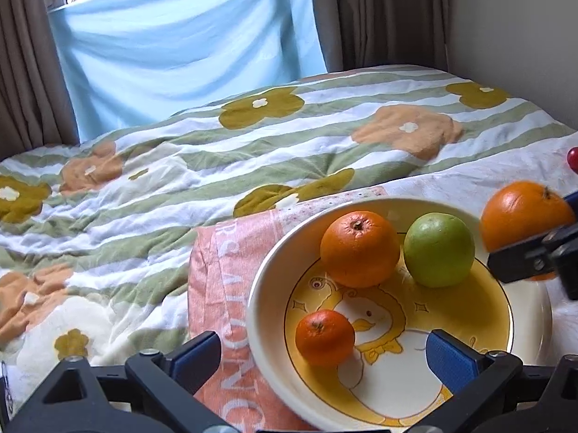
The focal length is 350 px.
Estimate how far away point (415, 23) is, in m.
1.238
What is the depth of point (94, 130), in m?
1.209
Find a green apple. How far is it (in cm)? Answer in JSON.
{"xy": [440, 244], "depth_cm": 22.1}
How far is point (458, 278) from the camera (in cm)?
22.8
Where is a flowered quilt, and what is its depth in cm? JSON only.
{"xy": [75, 242], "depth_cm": 67.9}
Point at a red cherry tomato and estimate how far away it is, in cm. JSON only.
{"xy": [576, 158], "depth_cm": 33.8}
